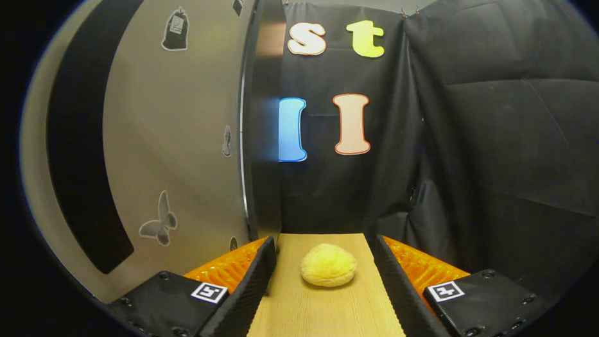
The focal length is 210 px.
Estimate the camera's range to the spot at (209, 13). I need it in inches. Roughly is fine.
6

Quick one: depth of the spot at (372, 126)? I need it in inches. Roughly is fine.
30

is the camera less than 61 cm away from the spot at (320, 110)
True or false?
False.

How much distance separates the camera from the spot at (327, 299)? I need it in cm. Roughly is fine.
40

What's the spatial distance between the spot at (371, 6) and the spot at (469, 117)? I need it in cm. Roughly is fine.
84

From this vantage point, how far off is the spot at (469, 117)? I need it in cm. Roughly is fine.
44

